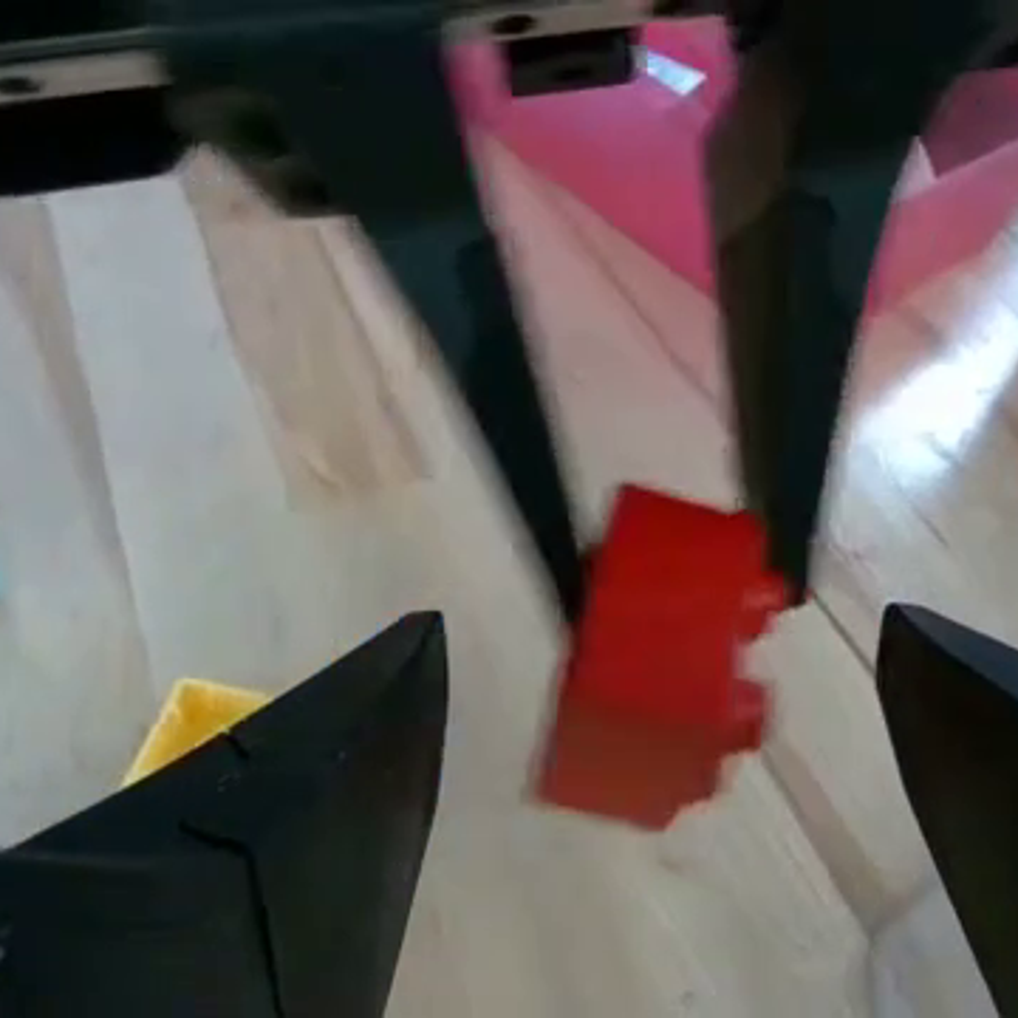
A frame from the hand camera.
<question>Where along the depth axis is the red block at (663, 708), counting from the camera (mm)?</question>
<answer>I'd estimate 100 millimetres.</answer>
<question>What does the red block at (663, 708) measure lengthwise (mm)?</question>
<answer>My estimate is 40 millimetres.</answer>
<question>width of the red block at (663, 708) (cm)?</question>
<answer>Something like 2.1 centimetres.</answer>
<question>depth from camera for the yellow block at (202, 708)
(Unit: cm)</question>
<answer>19.5 centimetres from the camera.</answer>
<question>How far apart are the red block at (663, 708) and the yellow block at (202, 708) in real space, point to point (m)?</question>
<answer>It comes to 0.133 metres.</answer>
